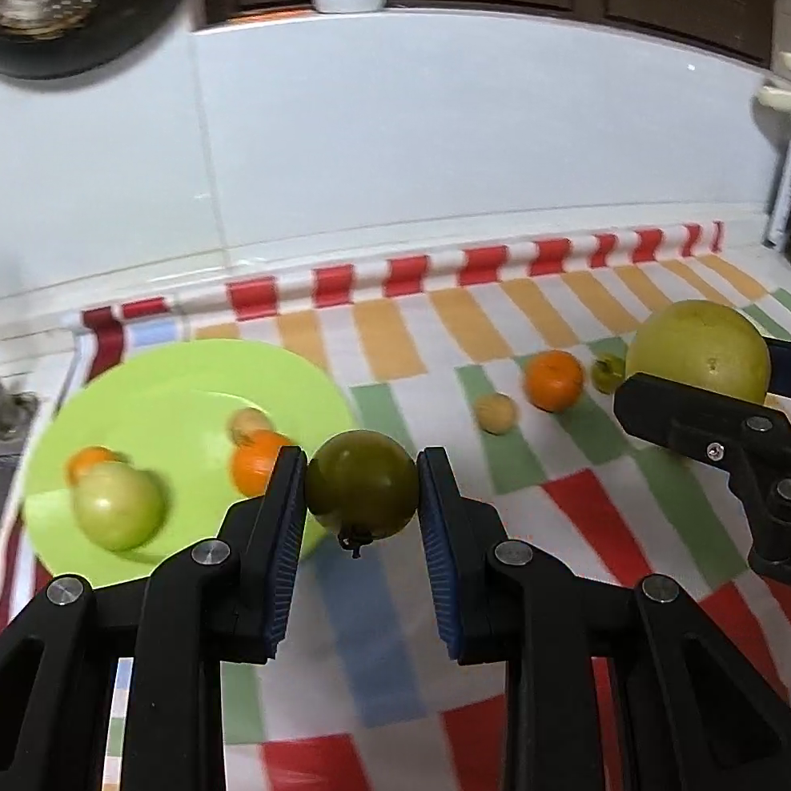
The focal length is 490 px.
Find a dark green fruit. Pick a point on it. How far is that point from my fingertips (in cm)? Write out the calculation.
Where the fingertips would meet: pixel (360, 464), depth ≈ 13.1 cm
Dark green fruit: pixel (359, 483), depth ≈ 10.9 cm
Forward = object depth - fingertip depth = 10.9 - 13.1 = -2.2 cm
Right of the fingertips ≈ 0.0 cm
Down from the fingertips ≈ -0.1 cm
Straight-line distance = sqrt(forward^2 + right^2 + down^2) = sqrt((-2.2)^2 + 0.0^2 + (-0.1)^2) = 2.2 cm
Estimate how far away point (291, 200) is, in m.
0.400
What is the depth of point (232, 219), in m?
0.397
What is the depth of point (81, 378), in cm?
37.4
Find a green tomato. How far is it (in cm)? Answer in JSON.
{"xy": [119, 505], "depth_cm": 22.5}
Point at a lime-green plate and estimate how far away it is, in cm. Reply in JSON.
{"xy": [164, 407], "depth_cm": 33.2}
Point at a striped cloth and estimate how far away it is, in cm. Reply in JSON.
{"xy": [359, 729], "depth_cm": 16.4}
